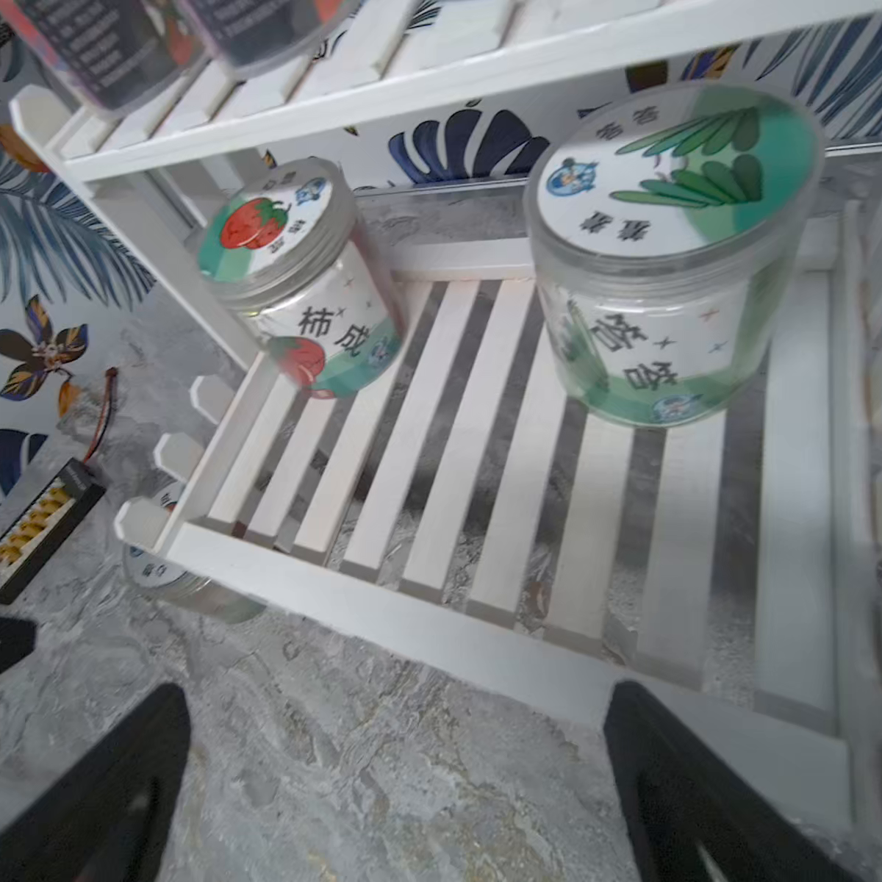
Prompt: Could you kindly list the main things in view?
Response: A white slatted rack, several labelled jars, a dark object with yellowish parts and a wire, a leaf-patterned backdrop, a marbled surface and dark gripper fingers.

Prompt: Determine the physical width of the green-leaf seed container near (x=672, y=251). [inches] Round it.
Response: 3 in

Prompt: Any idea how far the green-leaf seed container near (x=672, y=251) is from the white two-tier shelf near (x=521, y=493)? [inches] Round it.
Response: 4 in

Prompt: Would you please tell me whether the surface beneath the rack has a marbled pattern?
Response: Yes, it does.

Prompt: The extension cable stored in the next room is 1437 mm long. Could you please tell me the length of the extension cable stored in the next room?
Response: 1437 mm

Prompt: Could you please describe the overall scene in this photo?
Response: A white slatted rack stands on a grey marbled surface, with clear labelled jars on its shelves. Behind it is a white backdrop patterned with colourful leaves and flowers. Two dark gripper fingers reach in from the bottom of the view.

